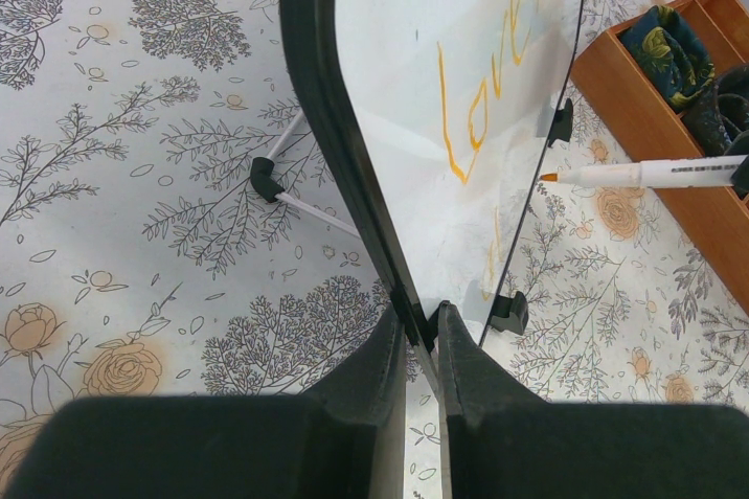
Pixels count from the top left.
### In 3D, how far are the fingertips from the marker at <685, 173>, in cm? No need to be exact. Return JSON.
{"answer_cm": 10}

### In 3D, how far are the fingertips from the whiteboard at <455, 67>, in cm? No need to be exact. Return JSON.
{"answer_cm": 8}

